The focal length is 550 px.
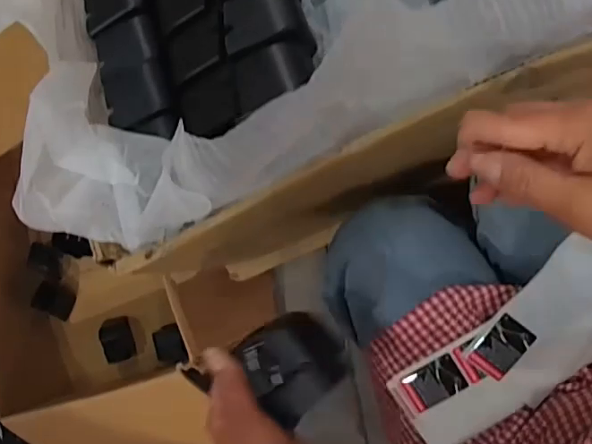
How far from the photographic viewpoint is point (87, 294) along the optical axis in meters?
1.091

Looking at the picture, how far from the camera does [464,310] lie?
44.0cm

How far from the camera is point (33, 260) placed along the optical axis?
1.084 meters

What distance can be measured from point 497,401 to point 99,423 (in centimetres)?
73.2

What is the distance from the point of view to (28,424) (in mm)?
878

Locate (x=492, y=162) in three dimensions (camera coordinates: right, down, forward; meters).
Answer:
(0.101, -0.030, 0.271)

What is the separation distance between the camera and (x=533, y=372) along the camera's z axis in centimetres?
41.1

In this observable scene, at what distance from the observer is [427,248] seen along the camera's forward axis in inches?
18.20

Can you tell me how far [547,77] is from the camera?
1.251 feet

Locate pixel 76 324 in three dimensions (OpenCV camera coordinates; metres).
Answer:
(-0.463, 0.220, 1.079)

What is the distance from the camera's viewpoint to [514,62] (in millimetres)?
382

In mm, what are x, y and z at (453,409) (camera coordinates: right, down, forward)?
(127, 161, 431)

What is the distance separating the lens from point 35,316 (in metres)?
1.035

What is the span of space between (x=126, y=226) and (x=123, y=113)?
0.368 ft
